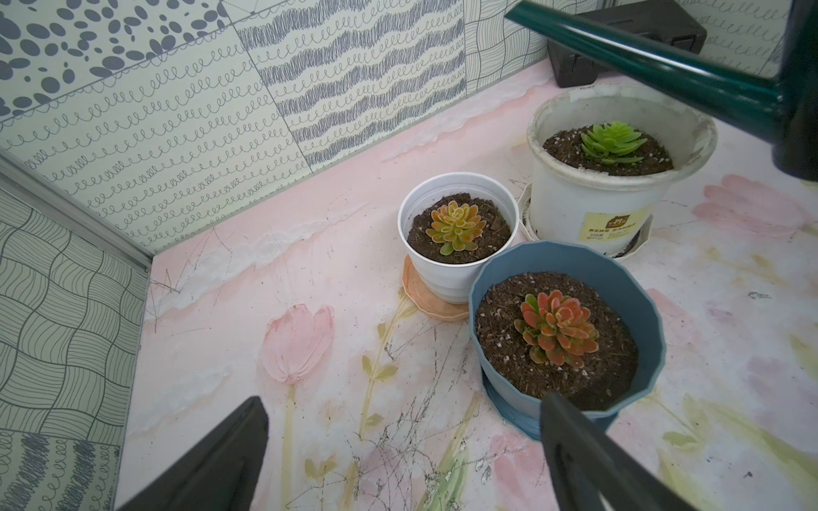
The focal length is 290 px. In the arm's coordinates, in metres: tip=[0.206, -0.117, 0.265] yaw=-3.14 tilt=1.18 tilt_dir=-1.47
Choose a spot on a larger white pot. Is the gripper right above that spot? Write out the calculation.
Larger white pot: pixel (588, 203)
Spot straight below the gripper: (463, 473)
Gap right in the image ≈ 0.167 m
Gap up in the image ≈ 0.205 m
Image right, in the arm's axes = (cos(yaw), sin(yaw)) = (cos(-3.14), sin(-3.14)) = (-1.000, -0.002)
Image up, in the arm's axes = (-sin(yaw), cos(yaw)) = (0.002, -1.000)
Move = gap right · image right + gap up · image up = 0.167 · (-1.000, -0.002) + 0.205 · (0.002, -1.000) = (-0.167, -0.205) m
Target = tip + move = (0.206, -0.117) + (-0.167, -0.205) = (0.039, -0.322) m
Length of the move = √((-0.167)² + (-0.205)²) = 0.264 m
Lined up (within 0.02 m)? 0.264 ≥ 0.02, so no
